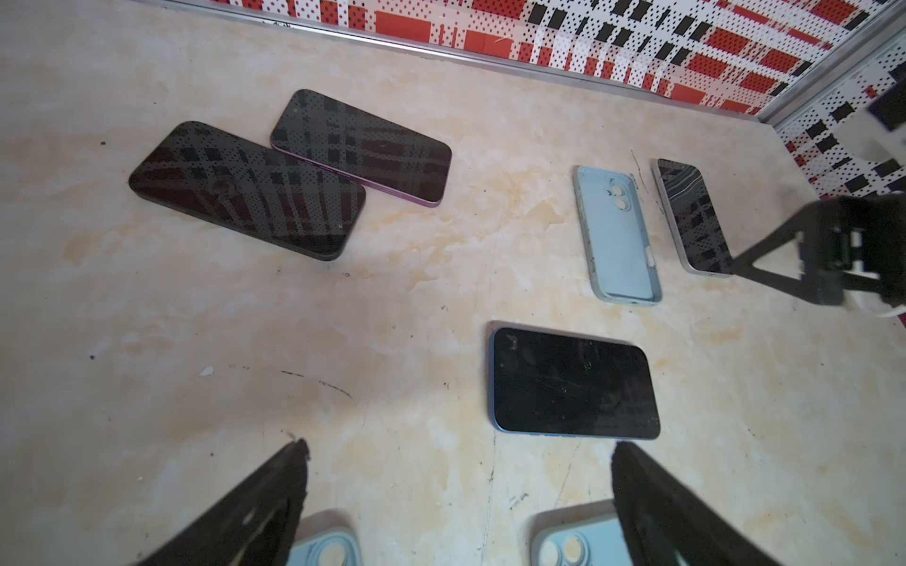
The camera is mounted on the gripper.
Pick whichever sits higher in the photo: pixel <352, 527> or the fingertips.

The fingertips are higher in the photo.

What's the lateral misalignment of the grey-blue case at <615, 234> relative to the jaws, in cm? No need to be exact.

Looks like 17 cm right.

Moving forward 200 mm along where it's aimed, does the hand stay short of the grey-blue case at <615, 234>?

Yes

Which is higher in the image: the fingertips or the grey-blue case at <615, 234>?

In the image, the grey-blue case at <615, 234> appears higher than the fingertips.

